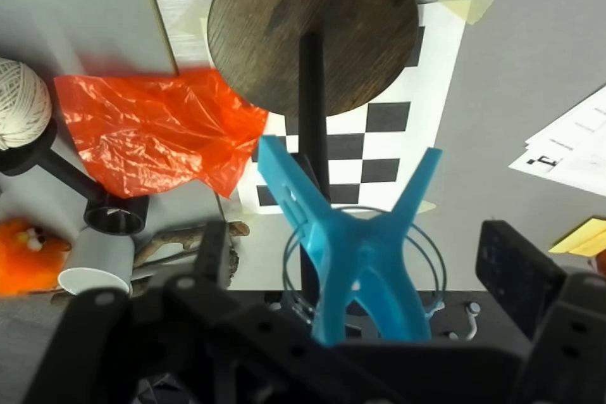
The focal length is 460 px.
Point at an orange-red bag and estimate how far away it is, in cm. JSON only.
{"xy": [165, 130], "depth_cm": 45.1}
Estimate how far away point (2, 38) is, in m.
0.406
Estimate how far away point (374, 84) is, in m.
0.407
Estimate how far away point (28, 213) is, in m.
0.604
